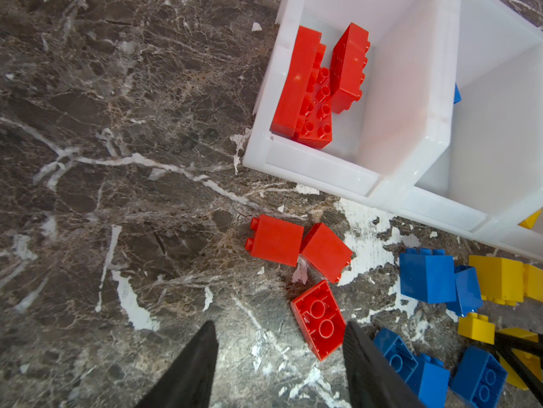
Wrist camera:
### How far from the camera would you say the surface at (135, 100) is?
18.3 centimetres

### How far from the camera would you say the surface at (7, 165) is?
15.8 centimetres

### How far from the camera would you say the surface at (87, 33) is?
17.9 centimetres

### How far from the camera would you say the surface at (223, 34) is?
20.7 centimetres

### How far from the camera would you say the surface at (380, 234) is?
22.8 centimetres

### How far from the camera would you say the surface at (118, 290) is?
16.7 centimetres

